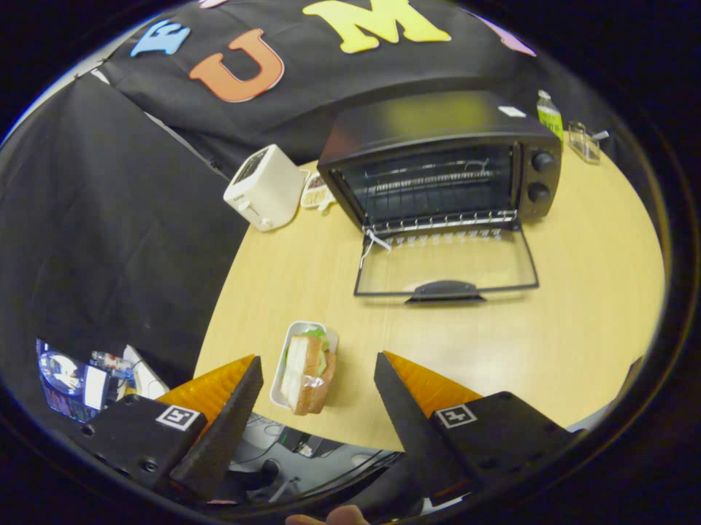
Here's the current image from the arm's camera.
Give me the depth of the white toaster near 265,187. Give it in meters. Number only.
0.454
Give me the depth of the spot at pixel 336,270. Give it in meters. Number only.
0.437
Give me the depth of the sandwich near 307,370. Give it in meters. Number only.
0.233
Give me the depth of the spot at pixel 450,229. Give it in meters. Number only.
0.373
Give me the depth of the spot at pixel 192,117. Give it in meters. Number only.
0.547
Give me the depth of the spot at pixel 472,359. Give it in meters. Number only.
0.251
